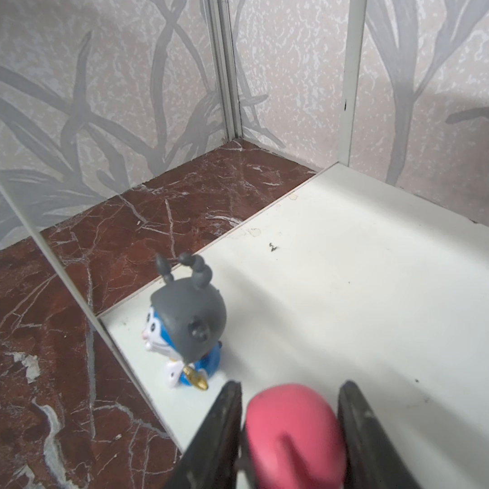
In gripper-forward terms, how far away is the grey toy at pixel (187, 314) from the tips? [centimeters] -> 1.8 cm in the pointing direction.
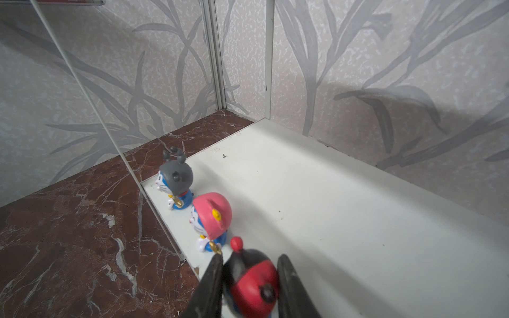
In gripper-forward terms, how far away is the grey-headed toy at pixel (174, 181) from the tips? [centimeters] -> 6.0 cm in the pointing direction.
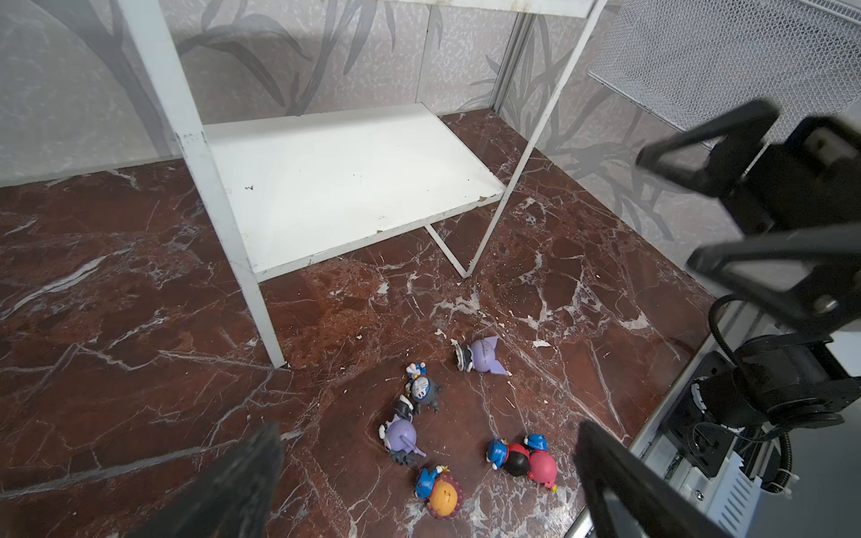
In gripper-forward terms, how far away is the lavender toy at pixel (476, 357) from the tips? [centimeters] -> 23.0 cm in the pointing direction.
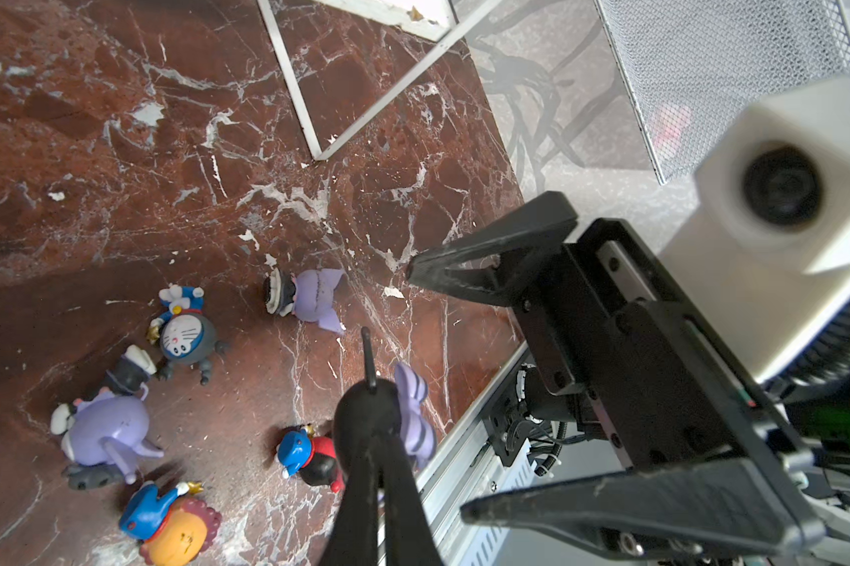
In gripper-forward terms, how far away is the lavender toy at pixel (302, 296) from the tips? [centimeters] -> 15.3 cm in the pointing direction.
